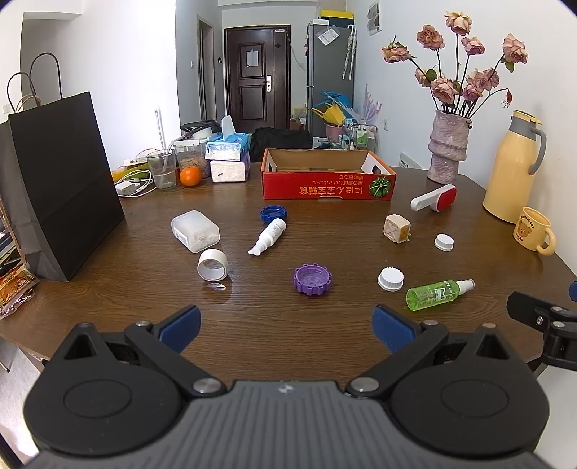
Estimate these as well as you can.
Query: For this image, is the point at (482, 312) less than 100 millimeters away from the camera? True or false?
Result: false
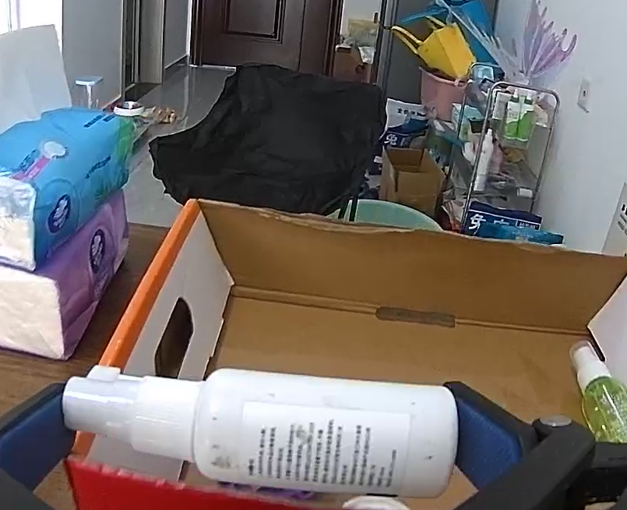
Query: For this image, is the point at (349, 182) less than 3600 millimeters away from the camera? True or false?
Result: true
